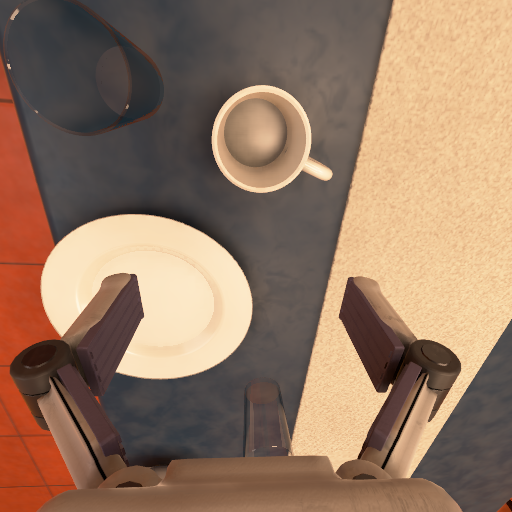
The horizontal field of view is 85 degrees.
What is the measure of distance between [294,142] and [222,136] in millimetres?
68

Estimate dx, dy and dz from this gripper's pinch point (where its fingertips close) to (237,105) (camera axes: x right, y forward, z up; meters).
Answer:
(-0.012, 0.135, 0.164)

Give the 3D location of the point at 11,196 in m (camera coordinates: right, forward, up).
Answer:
(-0.898, 1.028, 0.218)

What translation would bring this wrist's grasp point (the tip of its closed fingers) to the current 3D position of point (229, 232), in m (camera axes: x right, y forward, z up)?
(-0.026, 0.203, 0.047)

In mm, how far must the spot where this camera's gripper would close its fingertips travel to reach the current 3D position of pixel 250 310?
242

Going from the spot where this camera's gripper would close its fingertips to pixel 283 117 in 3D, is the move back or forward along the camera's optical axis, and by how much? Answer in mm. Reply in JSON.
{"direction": "forward", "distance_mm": 143}

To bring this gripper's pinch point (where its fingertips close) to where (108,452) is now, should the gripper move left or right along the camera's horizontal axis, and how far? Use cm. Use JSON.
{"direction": "left", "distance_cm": 2.9}

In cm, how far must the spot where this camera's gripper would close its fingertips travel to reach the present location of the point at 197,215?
21.1

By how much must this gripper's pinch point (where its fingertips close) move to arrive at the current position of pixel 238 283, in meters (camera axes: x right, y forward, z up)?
(-0.016, 0.216, -0.016)

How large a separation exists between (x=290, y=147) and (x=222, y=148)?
0.214 ft

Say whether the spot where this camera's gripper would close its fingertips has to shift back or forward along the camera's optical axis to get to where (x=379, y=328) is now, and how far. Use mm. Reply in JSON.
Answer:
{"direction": "back", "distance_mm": 31}

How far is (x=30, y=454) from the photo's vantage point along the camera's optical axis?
69.94 inches

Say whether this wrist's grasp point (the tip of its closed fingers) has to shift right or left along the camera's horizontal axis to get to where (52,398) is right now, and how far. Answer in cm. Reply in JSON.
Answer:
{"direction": "left", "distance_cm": 5.1}

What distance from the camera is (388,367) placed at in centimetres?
9.8

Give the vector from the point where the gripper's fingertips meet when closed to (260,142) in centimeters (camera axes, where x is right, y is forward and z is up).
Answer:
(1.0, 15.2, 13.5)

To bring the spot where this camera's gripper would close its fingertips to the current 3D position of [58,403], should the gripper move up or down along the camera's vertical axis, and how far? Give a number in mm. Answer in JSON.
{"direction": "down", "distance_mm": 21}

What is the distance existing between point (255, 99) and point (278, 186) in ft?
0.34

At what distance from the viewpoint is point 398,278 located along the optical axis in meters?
0.38

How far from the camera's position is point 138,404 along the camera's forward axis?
0.48 m

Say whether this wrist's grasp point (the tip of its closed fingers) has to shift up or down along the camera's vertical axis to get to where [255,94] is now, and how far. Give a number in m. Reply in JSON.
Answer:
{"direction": "up", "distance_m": 0.145}
